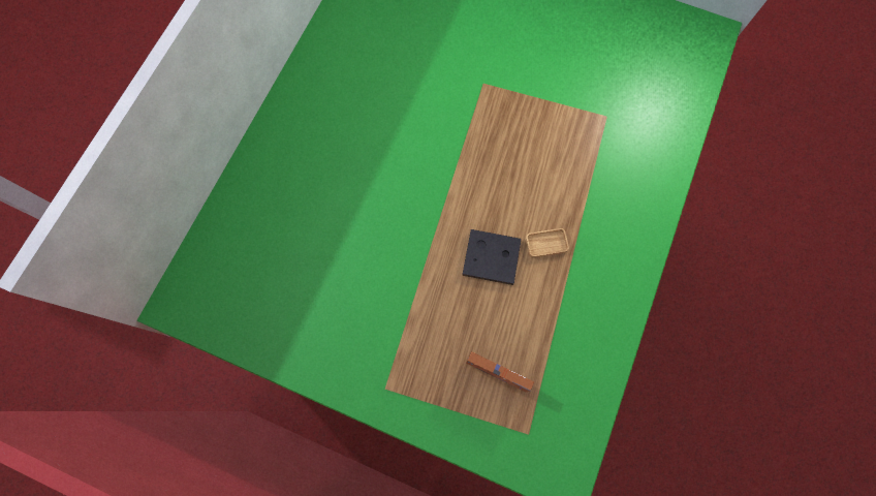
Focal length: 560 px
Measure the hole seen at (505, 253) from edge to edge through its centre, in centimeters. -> approx. 1.3 cm
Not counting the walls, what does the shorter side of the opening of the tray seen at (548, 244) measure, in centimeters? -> approx. 3.8 cm
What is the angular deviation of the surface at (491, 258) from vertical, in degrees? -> approx. 90 deg
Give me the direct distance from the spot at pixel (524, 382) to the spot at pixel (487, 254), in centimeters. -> approx. 22.8 cm
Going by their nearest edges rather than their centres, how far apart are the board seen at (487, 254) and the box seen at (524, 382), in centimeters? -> approx. 13.1 cm
